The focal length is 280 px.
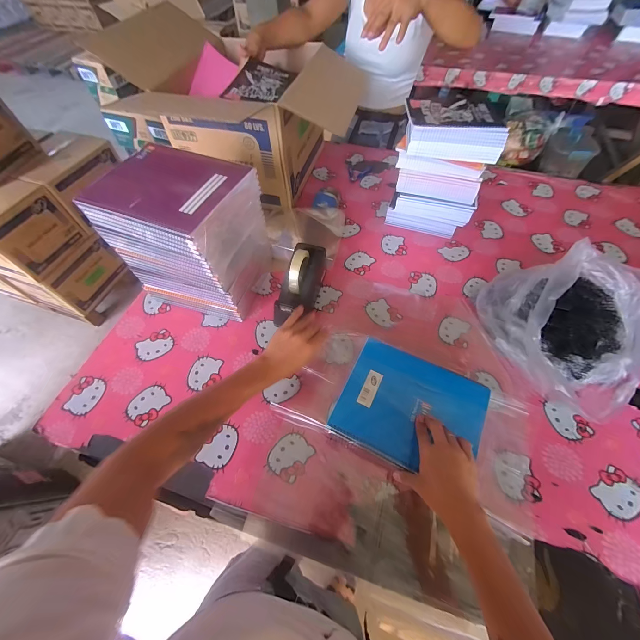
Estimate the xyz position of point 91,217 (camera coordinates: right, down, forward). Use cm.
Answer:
(-42.4, -19.1, 52.6)

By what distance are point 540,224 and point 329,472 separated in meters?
0.94

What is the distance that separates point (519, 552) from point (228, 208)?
0.76m

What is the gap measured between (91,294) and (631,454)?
2279mm

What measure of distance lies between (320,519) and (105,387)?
1.743 feet

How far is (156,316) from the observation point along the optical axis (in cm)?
72.3

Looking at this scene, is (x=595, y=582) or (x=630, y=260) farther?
(x=630, y=260)

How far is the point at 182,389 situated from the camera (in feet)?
2.01

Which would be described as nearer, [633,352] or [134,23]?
[633,352]

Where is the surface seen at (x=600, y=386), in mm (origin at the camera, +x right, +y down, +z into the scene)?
(559, 133, 567)

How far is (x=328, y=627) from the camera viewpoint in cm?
26.5

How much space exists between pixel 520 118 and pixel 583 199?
1.46 metres

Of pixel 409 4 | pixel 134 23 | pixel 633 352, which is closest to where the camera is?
pixel 633 352

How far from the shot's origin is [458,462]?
41.1 cm

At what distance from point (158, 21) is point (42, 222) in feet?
3.66

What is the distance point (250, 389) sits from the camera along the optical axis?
459mm

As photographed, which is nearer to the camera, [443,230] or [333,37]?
[443,230]

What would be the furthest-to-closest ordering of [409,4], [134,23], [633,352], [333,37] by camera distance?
[333,37] > [134,23] > [409,4] > [633,352]

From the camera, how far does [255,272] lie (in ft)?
2.38

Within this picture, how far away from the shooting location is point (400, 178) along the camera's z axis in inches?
29.47

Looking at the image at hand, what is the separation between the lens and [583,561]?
17.99 inches

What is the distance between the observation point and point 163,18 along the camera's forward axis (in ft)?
2.64

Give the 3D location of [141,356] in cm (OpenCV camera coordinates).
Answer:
(-41.2, 8.4, 65.6)
